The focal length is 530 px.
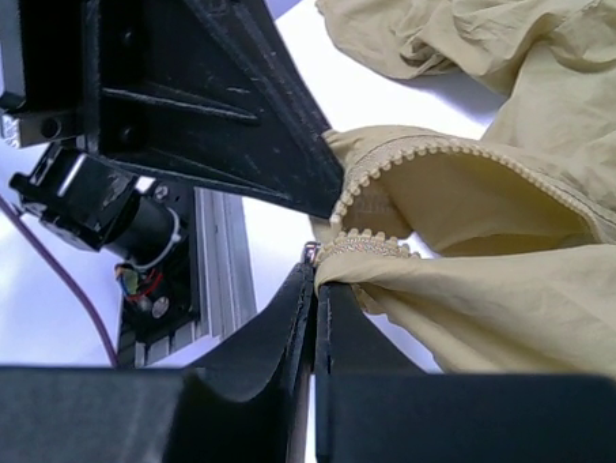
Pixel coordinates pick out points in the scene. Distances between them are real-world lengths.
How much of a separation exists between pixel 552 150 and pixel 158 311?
354mm

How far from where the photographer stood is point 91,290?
593mm

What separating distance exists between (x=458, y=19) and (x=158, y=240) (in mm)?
322

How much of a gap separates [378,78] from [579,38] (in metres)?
0.20

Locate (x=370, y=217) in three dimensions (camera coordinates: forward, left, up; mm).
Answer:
(162, -19, 4)

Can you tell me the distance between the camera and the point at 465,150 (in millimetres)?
161

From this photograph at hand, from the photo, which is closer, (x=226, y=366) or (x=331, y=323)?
(x=226, y=366)

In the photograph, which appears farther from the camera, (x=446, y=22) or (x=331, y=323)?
(x=446, y=22)

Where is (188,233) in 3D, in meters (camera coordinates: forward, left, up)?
(0.517, 0.113, -0.002)

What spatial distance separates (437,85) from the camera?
0.43 m

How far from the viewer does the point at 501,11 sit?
33.8 cm

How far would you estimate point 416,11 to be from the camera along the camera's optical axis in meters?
0.47

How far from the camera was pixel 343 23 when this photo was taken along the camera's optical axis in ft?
1.82

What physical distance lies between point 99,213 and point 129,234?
0.05 meters

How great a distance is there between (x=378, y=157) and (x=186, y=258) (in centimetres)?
38.1

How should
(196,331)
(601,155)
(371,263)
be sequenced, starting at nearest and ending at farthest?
(371,263), (601,155), (196,331)

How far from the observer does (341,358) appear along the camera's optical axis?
0.274ft

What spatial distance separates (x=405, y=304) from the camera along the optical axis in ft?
0.49

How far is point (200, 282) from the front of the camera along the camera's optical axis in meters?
0.48

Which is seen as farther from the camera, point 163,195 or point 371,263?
point 163,195

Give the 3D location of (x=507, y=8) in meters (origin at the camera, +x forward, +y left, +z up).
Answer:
(0.336, -0.131, 0.146)

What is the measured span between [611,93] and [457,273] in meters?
0.22

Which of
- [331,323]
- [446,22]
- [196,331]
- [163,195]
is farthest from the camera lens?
[163,195]
